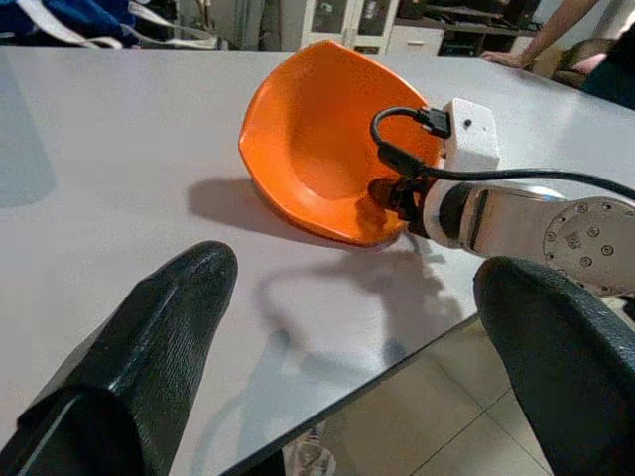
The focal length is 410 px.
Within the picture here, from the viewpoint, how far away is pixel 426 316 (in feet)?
0.990

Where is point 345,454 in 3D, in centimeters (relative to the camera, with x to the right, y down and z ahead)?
(5.0, 47.3, 89.8)

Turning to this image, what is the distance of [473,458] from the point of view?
0.930 m

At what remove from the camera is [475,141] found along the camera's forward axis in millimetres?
328

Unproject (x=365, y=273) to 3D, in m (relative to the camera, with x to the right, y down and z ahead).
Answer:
(0.034, 0.026, 0.324)

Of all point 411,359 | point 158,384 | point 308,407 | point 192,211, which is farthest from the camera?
point 192,211

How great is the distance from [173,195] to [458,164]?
245 mm

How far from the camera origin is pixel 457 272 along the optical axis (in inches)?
13.63

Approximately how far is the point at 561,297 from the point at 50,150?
0.455m

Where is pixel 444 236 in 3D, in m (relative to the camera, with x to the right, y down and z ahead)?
(0.101, -0.003, 0.339)

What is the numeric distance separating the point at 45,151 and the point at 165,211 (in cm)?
15.8

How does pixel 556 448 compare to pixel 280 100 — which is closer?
pixel 556 448

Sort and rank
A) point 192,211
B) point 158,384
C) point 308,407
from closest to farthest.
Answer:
point 158,384, point 308,407, point 192,211

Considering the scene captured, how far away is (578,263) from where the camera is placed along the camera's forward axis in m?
0.241

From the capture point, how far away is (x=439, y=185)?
32.9 cm

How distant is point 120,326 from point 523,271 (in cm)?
7.9

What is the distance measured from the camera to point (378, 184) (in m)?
0.396

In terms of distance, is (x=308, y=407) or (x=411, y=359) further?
(x=411, y=359)

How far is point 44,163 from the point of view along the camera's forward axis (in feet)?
1.228

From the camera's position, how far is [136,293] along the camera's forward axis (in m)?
0.074

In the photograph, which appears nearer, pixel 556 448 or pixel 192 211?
pixel 556 448

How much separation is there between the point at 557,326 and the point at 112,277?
0.895ft

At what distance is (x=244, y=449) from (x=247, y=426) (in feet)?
0.036
